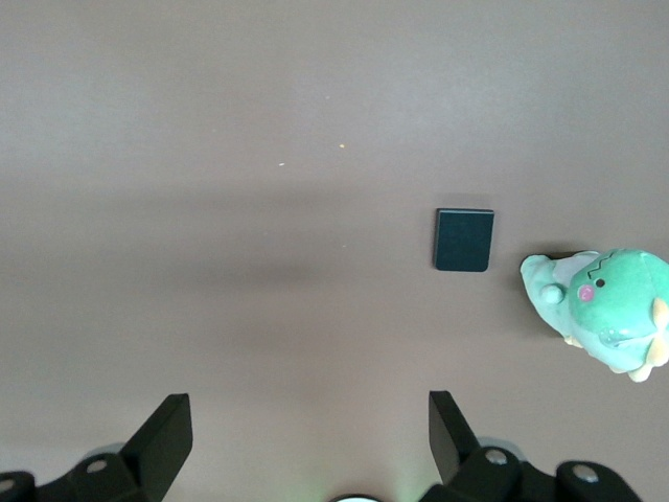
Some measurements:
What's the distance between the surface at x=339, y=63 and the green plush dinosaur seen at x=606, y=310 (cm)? 40.4 centimeters.
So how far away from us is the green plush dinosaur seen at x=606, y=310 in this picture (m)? 0.392 meters.
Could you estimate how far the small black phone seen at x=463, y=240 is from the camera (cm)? 54.0 centimeters.
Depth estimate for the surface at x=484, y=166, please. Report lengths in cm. 51.9 centimeters.
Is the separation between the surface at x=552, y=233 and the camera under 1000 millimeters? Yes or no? Yes.
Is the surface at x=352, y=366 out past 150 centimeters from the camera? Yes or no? No.
